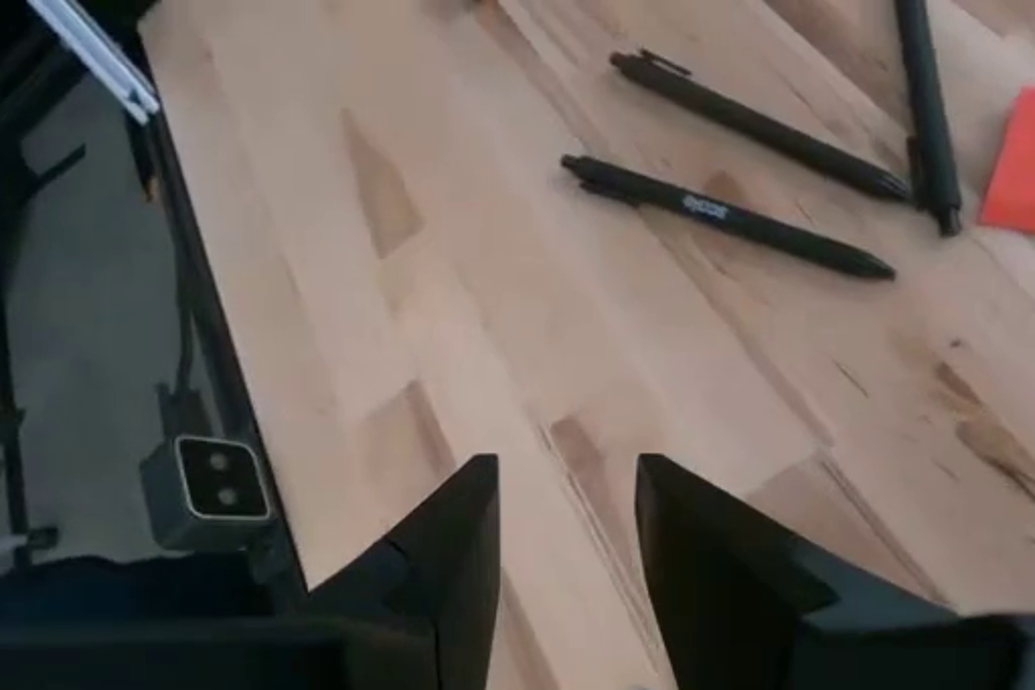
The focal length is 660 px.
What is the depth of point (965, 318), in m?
0.21
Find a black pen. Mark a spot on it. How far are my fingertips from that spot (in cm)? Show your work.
Where the fingertips would meet: pixel (579, 476), depth ≈ 10.9 cm
Black pen: pixel (612, 183), depth ≈ 27.9 cm
Ahead = object depth − fingertip depth = 27.9 − 10.9 = 17.0 cm
Right of the fingertips ≈ 3.1 cm
Down from the fingertips ≈ -9.6 cm
Total distance = √(ahead² + right² + down²) = √(17.0² + 3.1² + (-9.6)²) = 19.8 cm
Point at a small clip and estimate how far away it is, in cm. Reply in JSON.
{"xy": [661, 61], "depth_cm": 28.7}
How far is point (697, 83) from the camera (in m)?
0.28
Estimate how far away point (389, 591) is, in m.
0.06
